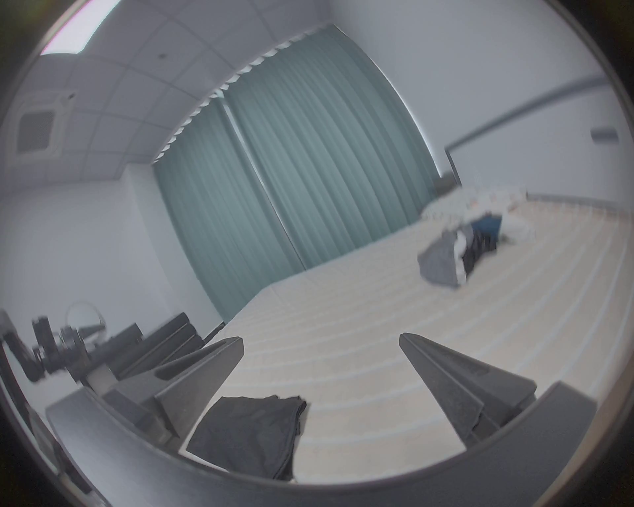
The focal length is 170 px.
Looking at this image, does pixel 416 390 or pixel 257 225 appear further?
pixel 257 225

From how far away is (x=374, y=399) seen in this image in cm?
26.1

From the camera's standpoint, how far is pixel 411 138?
133.9 centimetres

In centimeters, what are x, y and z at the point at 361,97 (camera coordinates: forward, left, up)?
(129.3, -43.9, 153.9)

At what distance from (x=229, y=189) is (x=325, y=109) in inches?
53.20

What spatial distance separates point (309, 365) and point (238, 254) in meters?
1.840

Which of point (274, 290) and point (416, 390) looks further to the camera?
point (274, 290)

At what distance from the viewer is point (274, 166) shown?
64.67 inches

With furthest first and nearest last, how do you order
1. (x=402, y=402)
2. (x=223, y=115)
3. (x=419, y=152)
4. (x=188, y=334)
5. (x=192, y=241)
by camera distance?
1. (x=192, y=241)
2. (x=188, y=334)
3. (x=223, y=115)
4. (x=419, y=152)
5. (x=402, y=402)

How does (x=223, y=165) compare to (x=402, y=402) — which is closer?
(x=402, y=402)

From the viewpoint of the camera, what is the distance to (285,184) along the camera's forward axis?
5.507 ft

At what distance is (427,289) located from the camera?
0.488 metres

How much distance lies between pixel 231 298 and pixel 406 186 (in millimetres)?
2539

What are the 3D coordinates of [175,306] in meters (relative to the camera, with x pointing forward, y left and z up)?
(1.786, 1.843, -0.685)

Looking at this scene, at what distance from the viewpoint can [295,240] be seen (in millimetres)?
1831

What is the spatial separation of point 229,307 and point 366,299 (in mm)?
2286

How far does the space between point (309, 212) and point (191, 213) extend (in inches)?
64.55

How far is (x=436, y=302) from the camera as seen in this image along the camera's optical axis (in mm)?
417

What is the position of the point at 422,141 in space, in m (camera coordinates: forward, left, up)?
(1.324, -1.036, 1.098)

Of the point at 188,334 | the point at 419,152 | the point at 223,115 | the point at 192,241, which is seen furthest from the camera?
the point at 192,241

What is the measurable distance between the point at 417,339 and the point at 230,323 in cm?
122.4

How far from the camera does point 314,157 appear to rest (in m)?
1.554

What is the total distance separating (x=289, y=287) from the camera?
124.9 centimetres
